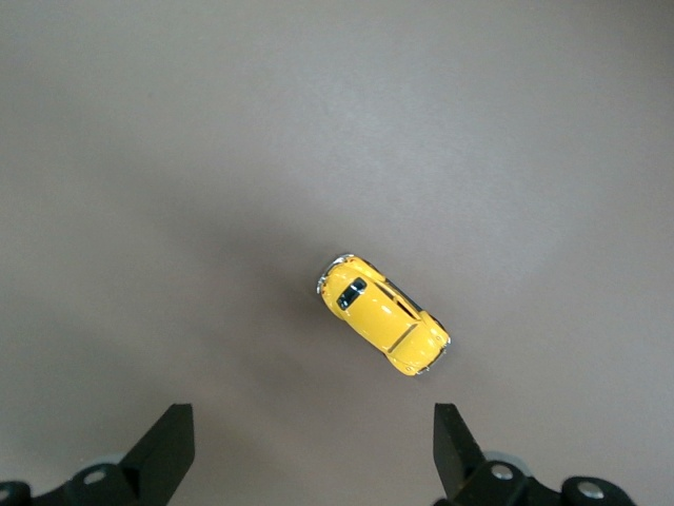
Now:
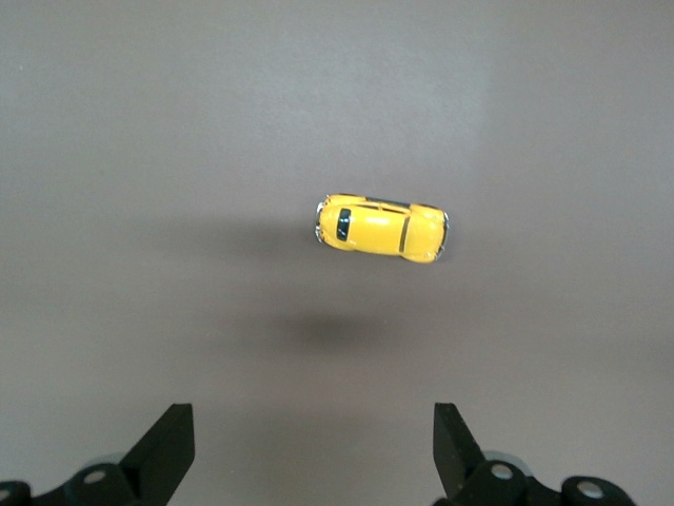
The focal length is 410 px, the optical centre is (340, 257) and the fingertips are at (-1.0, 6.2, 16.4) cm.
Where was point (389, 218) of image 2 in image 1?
[397, 314]
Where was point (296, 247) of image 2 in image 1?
[292, 284]
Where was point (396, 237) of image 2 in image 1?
[393, 336]
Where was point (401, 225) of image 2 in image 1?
[405, 328]
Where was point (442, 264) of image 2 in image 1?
[417, 382]
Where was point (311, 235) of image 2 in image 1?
[312, 280]
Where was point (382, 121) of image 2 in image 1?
[444, 219]
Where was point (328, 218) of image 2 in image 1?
[339, 276]
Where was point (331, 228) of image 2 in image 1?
[336, 288]
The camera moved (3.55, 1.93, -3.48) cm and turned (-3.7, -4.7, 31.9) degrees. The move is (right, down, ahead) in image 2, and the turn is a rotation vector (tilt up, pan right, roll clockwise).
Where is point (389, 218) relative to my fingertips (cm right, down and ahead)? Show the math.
Match in image 1: (397, 314)
Lens distortion: small
Corrected for the turn = (397, 314) rotated by (3.7, 4.7, -31.9) degrees = (444, 241)
Disparity in x = 444 − 389 = 55 px
Pixels from centre = 444 − 340 = 104 px
Depth = (focal length × move right − pixels from centre × move ahead) / disparity = (410 × 3.55 − 104 × (-3.48)) / 55 = (1455.5 − (-361.92)) / 55 = 1817.42 / 55 = 33.0 cm
Right of the camera = (x − centre x) × depth / focal length = (389 − 340) × 33.0 / 410 = 3.9 cm
Down from the camera = (y − centre y) × depth / focal length = (218 − 257) × 33.0 / 410 = -3.1 cm
Offset = (right, down, depth) − fingertips = (3.9, -3.1, 33.0) − (-1.0, 6.2, 16.4) = (4.9, -9.3, 16.6) cm
Is that point where the fingertips would close? no
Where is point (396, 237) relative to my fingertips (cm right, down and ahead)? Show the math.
Match in image 1: (393, 336)
Lens distortion: small
Corrected for the turn = (393, 336) rotated by (3.7, 4.7, -31.9) degrees = (453, 262)
Disparity in x = 453 − 396 = 57 px
Pixels from centre = 453 − 340 = 113 px
Depth = (focal length × move right − pixels from centre × move ahead) / disparity = (410 × 3.55 − 113 × (-3.48)) / 57 = (1455.5 − (-393.24)) / 57 = 1848.74 / 57 = 32.4 cm
Right of the camera = (x − centre x) × depth / focal length = (396 − 340) × 32.4 / 410 = 4.4 cm
Down from the camera = (y − centre y) × depth / focal length = (237 − 257) × 32.4 / 410 = -1.6 cm
Offset = (right, down, depth) − fingertips = (4.4, -1.6, 32.4) − (-1.0, 6.2, 16.4) = (5.4, -7.8, 16.0) cm
Is that point where the fingertips would close? no
